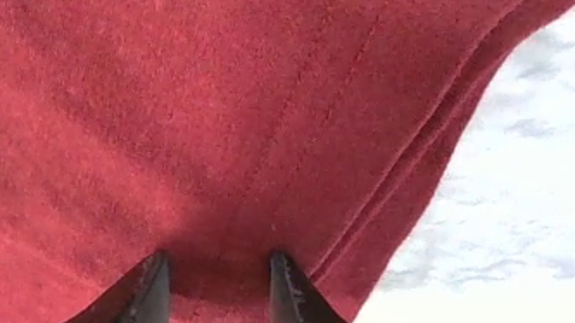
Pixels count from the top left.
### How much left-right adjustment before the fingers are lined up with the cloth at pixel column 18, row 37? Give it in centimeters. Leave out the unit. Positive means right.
-3.7

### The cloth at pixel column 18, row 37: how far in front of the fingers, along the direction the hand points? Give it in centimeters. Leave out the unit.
2.1

